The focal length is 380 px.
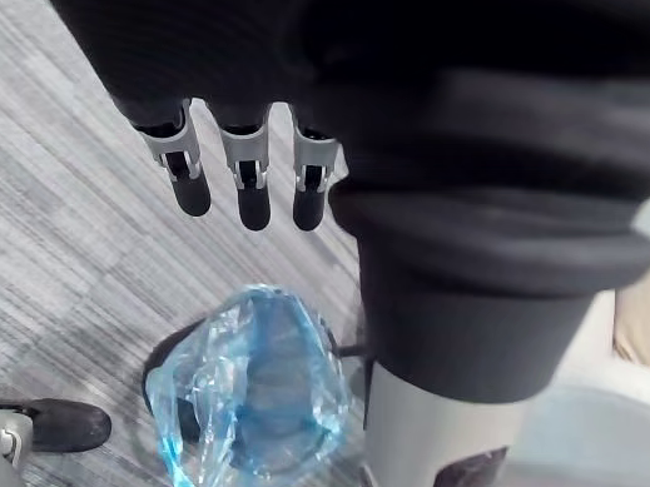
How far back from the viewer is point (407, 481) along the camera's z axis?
76 mm

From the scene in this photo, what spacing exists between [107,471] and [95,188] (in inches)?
16.71

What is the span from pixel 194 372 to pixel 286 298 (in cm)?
14.5

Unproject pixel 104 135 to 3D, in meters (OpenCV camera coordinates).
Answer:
(-0.360, -0.174, 0.632)

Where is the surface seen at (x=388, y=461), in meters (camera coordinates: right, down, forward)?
(0.014, 0.047, 0.078)

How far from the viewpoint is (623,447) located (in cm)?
59.4

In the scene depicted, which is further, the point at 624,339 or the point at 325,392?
the point at 624,339

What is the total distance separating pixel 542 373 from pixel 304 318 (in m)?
0.447

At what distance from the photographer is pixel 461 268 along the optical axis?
0.177 ft

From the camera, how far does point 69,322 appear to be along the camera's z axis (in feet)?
1.750

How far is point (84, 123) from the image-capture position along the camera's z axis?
2.028 feet

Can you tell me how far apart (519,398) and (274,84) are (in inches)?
2.80

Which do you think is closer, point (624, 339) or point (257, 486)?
point (257, 486)

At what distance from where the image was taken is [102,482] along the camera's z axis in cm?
50.6

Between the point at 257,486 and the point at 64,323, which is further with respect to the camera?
the point at 64,323

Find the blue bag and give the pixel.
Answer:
[249,406]

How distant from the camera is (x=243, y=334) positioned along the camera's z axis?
1.427 ft

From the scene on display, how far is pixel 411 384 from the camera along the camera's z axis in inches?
2.63
